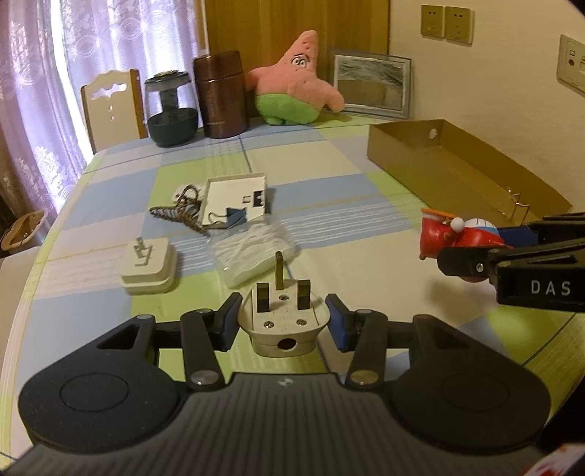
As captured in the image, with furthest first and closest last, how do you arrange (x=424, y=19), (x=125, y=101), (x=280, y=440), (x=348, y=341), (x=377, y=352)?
1. (x=125, y=101)
2. (x=424, y=19)
3. (x=348, y=341)
4. (x=377, y=352)
5. (x=280, y=440)

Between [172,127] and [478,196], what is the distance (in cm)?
57.2

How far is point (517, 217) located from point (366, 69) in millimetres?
502

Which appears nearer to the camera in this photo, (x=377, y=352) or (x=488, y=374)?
(x=488, y=374)

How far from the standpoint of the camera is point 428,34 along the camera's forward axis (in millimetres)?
458

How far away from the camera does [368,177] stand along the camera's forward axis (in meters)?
0.421

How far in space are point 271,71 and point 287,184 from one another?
31.8 cm

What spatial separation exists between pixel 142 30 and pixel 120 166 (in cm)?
109.6

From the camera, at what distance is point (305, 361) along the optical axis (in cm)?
21.0

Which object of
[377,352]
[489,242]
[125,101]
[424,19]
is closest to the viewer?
[377,352]

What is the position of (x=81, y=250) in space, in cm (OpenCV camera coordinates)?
(-29.2, 2.7, 31.4)

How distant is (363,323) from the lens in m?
0.101

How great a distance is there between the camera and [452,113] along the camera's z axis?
50.1cm

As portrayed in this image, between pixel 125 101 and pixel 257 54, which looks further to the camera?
pixel 125 101

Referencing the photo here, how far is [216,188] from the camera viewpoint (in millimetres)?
382

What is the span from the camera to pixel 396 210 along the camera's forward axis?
0.355m

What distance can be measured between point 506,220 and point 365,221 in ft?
0.593

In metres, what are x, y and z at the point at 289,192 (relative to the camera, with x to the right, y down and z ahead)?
(0.006, -0.058, 0.396)

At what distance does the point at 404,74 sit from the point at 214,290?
66.4 centimetres

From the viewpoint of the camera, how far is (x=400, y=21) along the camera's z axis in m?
0.530

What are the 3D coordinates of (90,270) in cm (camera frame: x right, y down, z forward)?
(-25.1, 4.9, 28.6)

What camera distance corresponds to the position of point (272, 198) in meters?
0.387
